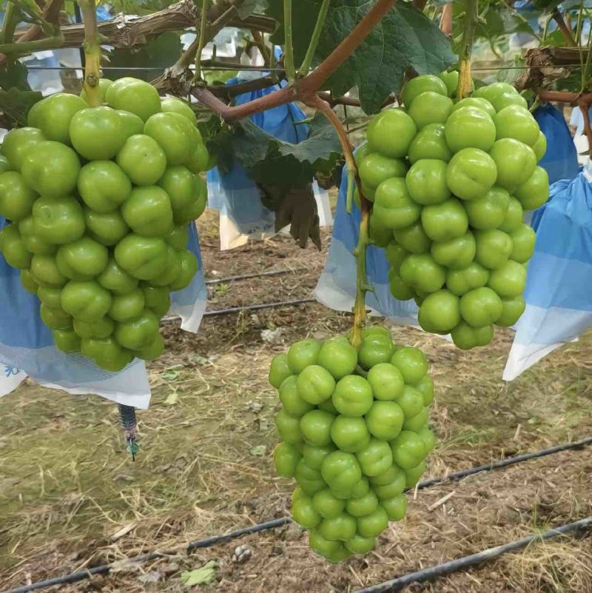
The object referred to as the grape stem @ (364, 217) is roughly 19 centimetres long.
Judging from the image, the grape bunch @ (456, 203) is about 21 centimetres long.
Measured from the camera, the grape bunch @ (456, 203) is 68 centimetres away.
